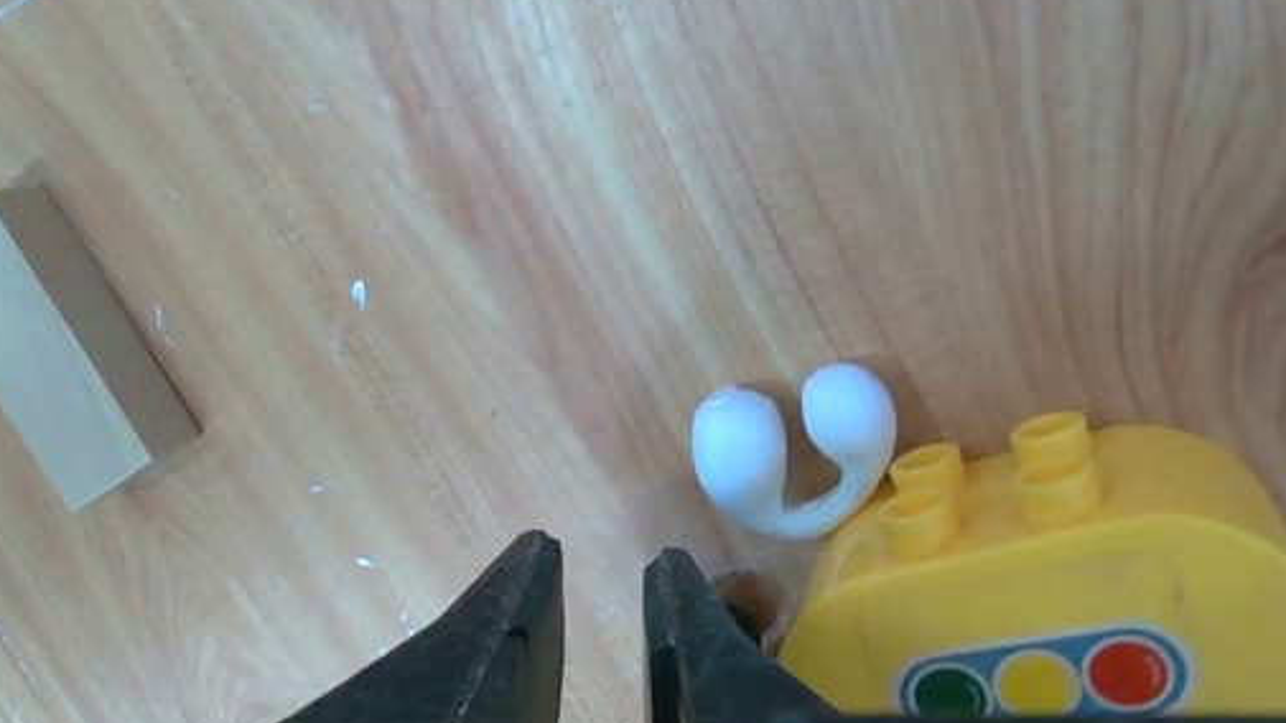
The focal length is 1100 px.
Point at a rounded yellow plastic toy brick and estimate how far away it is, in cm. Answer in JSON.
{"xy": [1055, 579], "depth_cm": 11.9}
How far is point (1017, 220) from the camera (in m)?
0.14
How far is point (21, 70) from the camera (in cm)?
17.7
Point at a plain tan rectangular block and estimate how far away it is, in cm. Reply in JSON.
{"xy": [6, 273], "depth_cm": 17.6}
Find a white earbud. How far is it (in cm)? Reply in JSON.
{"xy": [739, 444], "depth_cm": 14.7}
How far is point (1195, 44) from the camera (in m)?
0.13
